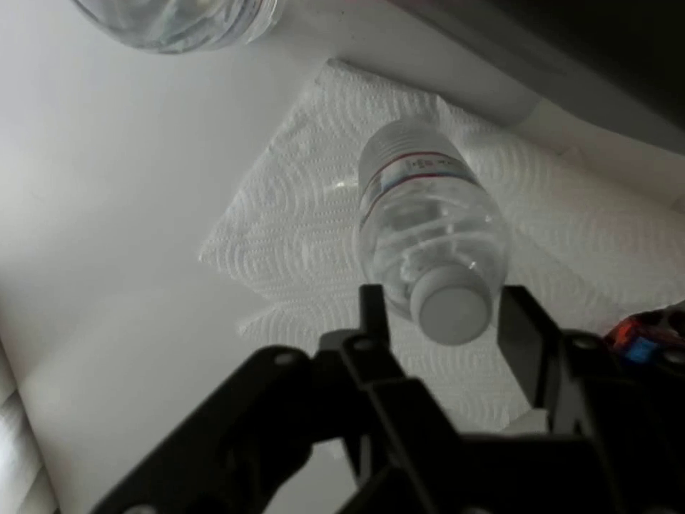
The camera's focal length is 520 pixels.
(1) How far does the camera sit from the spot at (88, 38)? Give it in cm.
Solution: Approximately 32.1 cm.
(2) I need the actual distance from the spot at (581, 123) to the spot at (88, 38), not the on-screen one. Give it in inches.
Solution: Straight line: 12.3 in.
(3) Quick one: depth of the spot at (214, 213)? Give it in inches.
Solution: Close to 14.3 in.
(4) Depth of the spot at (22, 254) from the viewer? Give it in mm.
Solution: Its depth is about 380 mm.
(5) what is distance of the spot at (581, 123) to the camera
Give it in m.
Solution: Around 0.337 m.
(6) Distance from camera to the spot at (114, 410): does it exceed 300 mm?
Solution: yes
